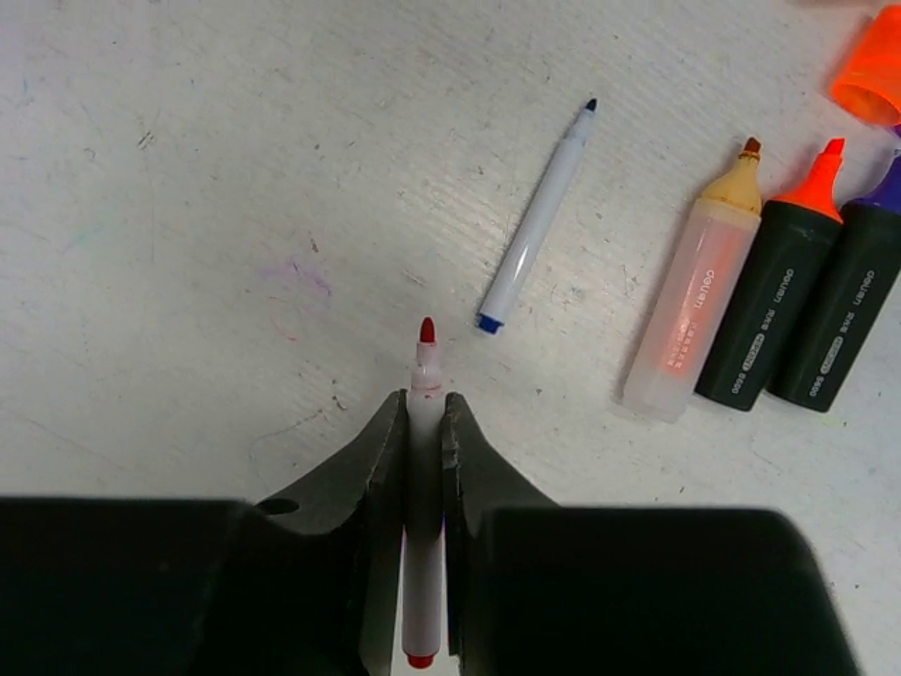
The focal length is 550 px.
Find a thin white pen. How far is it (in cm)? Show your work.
Pixel: (511, 275)
Opposite edges: (486, 330), (594, 99)
Apparent size = sqrt((594 - 486)**2 + (330 - 99)**2) = 255 px
Physical size ~ 8.7 cm
Depth = focal length * physical size / apparent size = 550 * 8.7 / 255 = 18.8 cm
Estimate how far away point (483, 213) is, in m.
0.20
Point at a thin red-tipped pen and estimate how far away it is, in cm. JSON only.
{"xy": [427, 331], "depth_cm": 15.0}
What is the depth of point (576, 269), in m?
0.20
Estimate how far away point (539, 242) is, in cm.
19.5
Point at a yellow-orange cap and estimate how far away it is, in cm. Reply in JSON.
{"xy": [867, 83], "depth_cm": 18.4}
